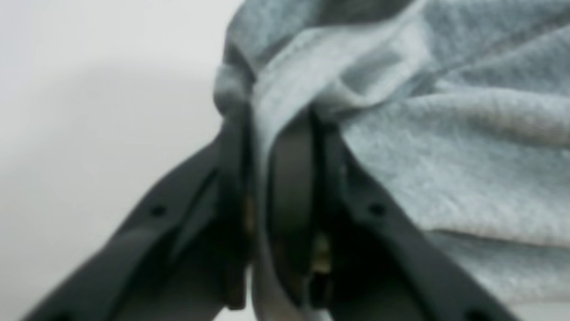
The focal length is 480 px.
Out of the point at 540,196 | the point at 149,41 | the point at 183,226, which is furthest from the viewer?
the point at 149,41

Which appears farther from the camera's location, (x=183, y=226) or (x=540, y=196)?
(x=540, y=196)

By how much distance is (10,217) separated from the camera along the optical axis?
0.958ft

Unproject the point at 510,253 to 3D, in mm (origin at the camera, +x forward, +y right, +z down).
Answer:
(179, 84, 35)

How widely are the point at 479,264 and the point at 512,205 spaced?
0.027 meters

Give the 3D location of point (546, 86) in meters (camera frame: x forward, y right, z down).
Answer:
(0.167, 0.091, -0.026)

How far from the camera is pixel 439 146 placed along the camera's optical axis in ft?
0.554

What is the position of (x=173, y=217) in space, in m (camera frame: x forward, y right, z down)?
(0.083, -0.020, 0.010)

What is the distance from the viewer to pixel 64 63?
259 millimetres

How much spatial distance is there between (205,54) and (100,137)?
78 mm

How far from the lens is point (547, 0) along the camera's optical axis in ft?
0.541

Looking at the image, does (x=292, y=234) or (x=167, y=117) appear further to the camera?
(x=167, y=117)

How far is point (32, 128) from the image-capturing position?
0.273 meters

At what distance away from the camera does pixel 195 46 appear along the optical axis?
0.234m

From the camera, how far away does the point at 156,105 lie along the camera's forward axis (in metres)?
0.246

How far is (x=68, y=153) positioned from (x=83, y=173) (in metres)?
0.014

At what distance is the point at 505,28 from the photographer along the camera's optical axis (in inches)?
6.70

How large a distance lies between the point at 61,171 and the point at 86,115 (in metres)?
0.039

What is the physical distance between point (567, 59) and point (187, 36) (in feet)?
0.535

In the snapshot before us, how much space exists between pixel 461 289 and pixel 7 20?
0.936 feet

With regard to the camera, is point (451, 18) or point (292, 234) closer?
point (292, 234)

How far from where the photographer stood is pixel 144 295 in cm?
7.0

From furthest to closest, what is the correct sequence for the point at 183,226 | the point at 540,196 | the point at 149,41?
the point at 149,41, the point at 540,196, the point at 183,226
